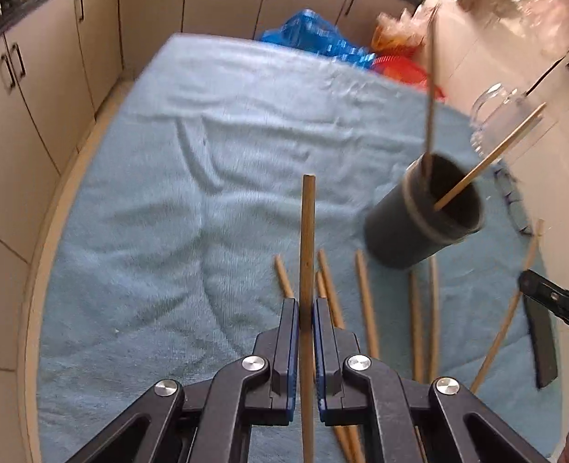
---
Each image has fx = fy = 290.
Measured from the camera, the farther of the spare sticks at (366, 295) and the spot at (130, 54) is the spot at (130, 54).
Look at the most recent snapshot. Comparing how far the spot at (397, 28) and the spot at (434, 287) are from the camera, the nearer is the spot at (434, 287).
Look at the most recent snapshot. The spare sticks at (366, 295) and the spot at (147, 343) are 19.4 cm apart.
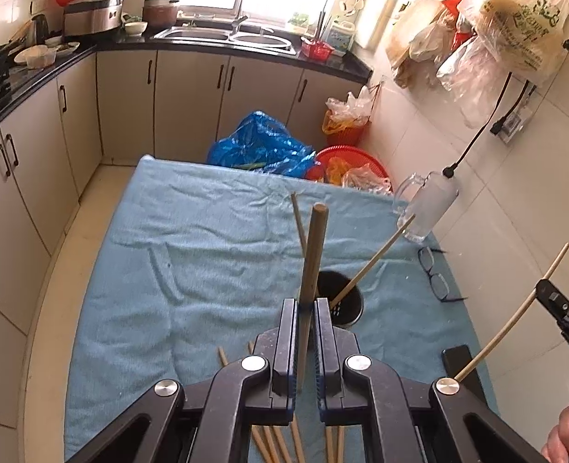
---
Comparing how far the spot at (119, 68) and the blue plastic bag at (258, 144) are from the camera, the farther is the spot at (119, 68).
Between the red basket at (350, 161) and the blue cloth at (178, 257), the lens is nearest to the blue cloth.
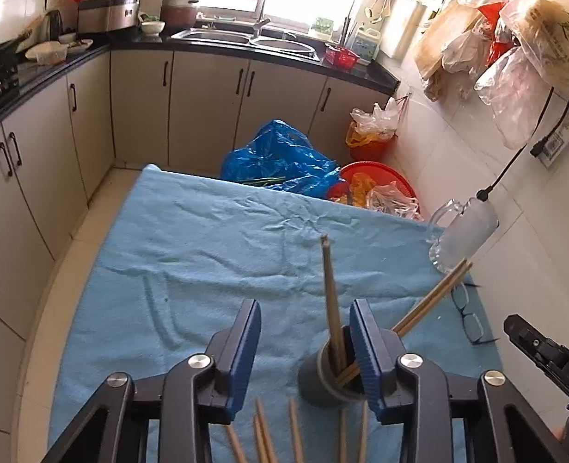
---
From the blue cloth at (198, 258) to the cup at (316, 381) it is 23.8 cm.
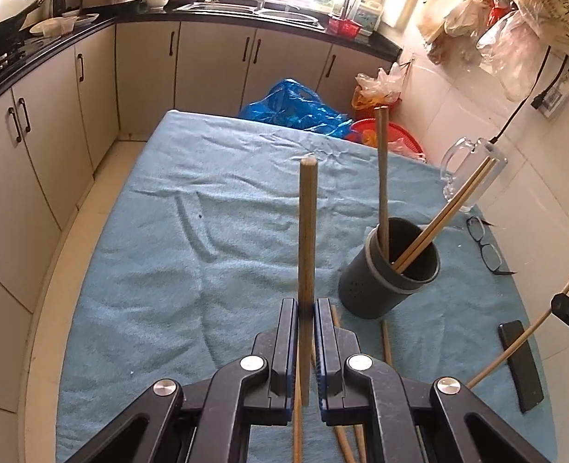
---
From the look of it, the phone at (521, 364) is 29.8 cm from the camera.
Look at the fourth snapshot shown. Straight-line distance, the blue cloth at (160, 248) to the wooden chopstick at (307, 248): 25.3 cm.
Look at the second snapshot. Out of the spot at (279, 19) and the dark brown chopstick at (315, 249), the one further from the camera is the spot at (279, 19).
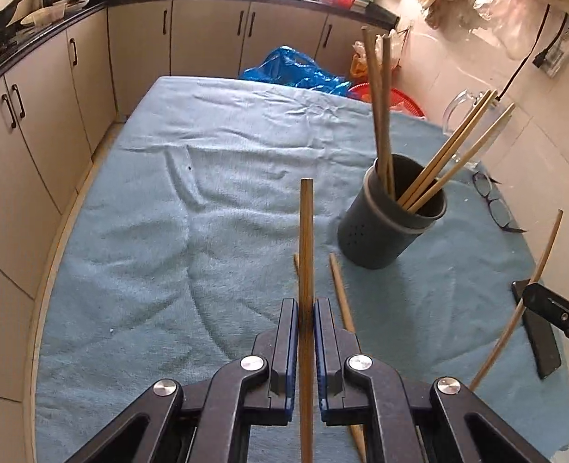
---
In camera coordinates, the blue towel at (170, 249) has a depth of 26.3 cm.
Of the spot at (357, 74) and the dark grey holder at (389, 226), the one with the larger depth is the spot at (357, 74).
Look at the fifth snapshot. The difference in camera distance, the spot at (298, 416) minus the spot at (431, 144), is -30.4 cm.
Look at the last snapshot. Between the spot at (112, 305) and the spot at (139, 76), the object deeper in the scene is the spot at (139, 76).
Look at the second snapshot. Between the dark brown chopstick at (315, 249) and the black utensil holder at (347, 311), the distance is 25.1 cm.
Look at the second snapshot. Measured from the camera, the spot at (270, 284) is 44.0 cm away.
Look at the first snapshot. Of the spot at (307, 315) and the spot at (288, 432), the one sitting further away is the spot at (288, 432).
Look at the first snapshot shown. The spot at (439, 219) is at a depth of 19.4 cm.
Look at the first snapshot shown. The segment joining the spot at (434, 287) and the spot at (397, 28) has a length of 109.0 cm.
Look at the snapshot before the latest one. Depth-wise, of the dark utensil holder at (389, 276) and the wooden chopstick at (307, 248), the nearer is the wooden chopstick.
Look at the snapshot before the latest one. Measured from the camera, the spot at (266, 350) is 8.9 cm away.
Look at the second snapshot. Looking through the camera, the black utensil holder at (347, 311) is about 35.1 cm away.
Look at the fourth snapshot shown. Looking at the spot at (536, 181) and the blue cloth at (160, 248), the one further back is the spot at (536, 181).
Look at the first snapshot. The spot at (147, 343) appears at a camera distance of 19.1 cm.
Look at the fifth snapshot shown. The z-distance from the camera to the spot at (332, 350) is 8.3 cm.
